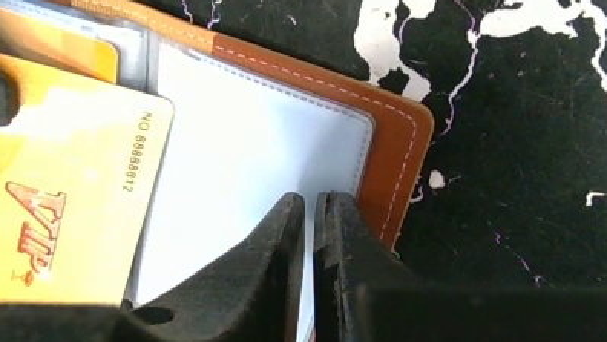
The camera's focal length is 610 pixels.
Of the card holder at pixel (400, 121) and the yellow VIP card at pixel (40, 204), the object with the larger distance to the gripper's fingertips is the yellow VIP card.
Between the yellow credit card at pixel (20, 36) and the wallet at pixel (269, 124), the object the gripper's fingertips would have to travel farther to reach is the yellow credit card.
